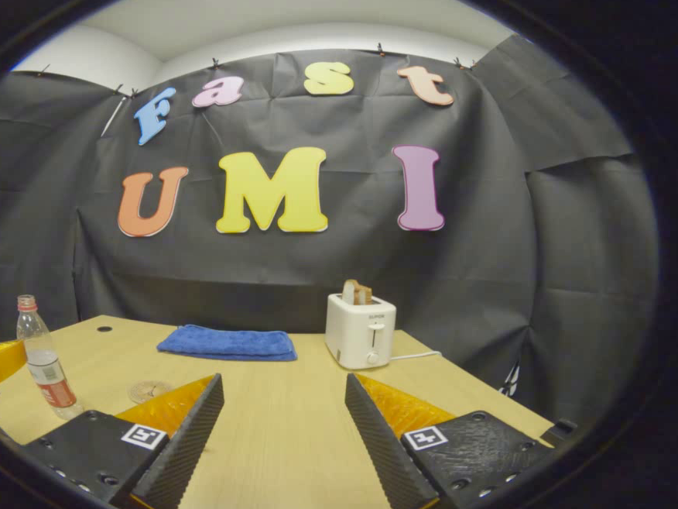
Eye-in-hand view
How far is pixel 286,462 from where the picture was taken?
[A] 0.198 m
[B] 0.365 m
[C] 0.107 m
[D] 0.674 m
[A] 0.198 m
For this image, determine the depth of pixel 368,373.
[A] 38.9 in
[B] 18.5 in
[B] 18.5 in
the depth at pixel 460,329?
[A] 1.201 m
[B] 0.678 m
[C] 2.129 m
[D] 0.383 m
[B] 0.678 m
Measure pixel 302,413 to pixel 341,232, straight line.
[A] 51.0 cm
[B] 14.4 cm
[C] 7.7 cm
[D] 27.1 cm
[A] 51.0 cm
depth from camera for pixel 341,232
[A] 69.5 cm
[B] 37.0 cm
[A] 69.5 cm
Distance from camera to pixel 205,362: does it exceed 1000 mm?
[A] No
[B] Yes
[A] No
